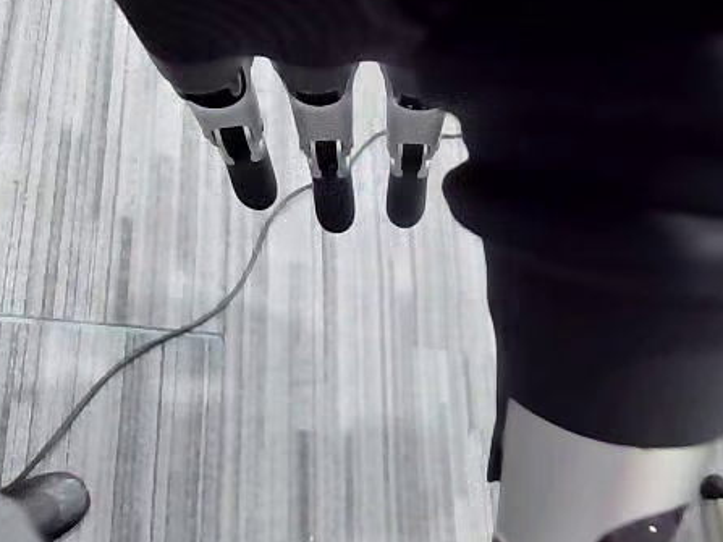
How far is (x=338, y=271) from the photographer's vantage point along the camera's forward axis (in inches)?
30.90

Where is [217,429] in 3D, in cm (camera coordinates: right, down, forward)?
(-18.4, 20.6, 65.6)

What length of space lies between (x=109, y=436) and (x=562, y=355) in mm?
652

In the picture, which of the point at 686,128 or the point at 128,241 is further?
the point at 128,241

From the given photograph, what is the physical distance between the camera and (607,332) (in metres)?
0.059

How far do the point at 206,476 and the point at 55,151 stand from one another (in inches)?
17.59

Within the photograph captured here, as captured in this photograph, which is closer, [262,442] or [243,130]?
[243,130]

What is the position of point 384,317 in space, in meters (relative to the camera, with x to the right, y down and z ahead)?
(0.038, 0.078, 0.800)

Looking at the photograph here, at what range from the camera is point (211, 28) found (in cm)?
7.2

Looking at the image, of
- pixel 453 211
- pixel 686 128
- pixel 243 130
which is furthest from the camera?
pixel 243 130

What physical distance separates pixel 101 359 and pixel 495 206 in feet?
2.173

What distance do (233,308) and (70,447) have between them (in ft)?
0.781

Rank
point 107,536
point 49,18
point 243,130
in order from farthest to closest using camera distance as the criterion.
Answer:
point 49,18 > point 107,536 > point 243,130

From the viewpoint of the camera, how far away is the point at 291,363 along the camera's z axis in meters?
0.719

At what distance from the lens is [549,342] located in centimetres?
6.5

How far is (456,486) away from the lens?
2.595ft

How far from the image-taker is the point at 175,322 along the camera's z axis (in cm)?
67.2

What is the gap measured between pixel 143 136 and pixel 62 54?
0.447ft

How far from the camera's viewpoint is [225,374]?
677 millimetres

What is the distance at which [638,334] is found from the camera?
0.057 m

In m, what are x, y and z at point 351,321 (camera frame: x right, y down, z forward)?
(-0.014, 0.080, 0.774)

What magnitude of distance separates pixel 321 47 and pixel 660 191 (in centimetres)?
5.1

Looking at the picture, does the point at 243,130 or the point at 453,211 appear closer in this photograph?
the point at 453,211
